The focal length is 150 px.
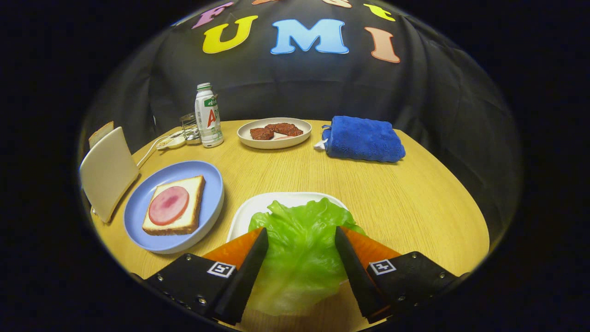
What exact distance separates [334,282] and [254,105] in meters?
0.745

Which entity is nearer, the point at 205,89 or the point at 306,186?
the point at 306,186

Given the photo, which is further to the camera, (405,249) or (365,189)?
(365,189)

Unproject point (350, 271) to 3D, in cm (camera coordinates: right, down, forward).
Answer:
(3.7, 8.4, 8.3)

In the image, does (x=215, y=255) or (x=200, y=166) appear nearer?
(x=215, y=255)

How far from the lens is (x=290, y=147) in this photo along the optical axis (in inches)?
14.39

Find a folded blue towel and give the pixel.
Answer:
[364,138]

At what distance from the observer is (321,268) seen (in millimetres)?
110

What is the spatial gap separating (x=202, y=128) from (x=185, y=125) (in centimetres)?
10.6

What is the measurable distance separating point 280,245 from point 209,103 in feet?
1.287

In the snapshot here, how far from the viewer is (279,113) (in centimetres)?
64.9

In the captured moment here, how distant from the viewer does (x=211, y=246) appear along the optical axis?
5.43 inches

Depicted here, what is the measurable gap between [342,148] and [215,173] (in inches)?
9.42

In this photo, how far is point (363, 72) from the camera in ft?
1.623

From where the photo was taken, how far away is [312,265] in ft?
0.370

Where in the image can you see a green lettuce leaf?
(299, 249)

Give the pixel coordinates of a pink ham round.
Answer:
[168, 205]

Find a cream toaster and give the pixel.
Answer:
[107, 173]

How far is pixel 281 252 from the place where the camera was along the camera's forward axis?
12.6 centimetres

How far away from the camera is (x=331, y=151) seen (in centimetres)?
30.3

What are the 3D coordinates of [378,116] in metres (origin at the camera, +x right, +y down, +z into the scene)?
(0.386, -0.312, 0.631)

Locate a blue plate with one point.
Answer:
[138, 216]

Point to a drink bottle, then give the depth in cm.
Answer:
(208, 115), 31.4 cm
